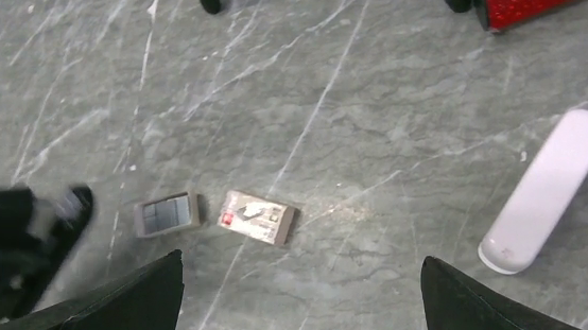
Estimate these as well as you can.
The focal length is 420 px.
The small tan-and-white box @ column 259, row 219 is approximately 1.2 inches in width.
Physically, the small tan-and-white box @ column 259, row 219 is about 2.2 inches in length.
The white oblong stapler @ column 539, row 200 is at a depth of 9.1 inches.
